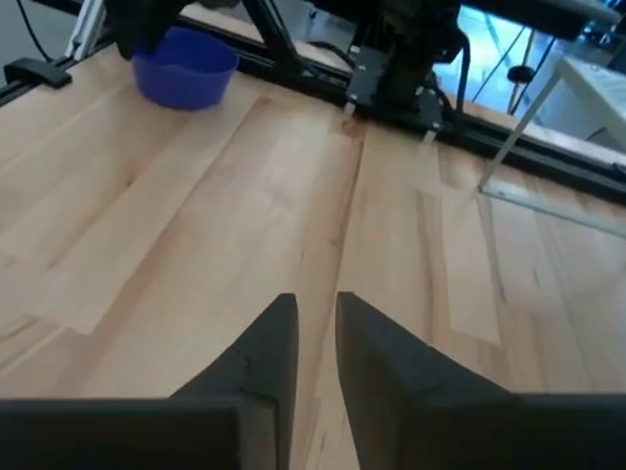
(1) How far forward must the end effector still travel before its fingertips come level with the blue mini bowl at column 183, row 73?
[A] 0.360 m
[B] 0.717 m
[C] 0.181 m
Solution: [A]
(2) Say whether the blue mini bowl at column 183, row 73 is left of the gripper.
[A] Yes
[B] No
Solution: [A]
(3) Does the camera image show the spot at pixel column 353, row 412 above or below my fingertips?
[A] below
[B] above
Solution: [A]
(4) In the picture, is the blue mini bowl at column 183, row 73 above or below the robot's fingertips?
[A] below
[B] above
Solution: [B]
